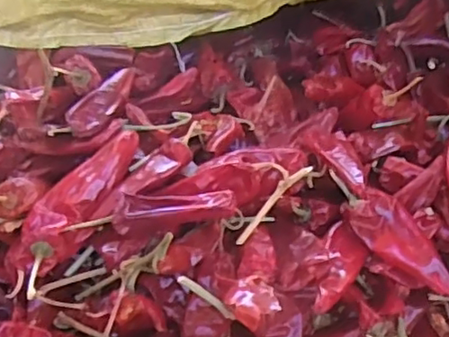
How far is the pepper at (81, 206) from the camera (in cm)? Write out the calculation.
Opposite edges: (138, 134), (16, 271)
True span ≈ 12.5 cm
Apparent span = √((138 − 16)² + (271 − 134)²) = 183 px
Focal length ≈ 620 px
Depth = focal length × true span / apparent span = 620 × 12.5 / 183 = 42.3 cm
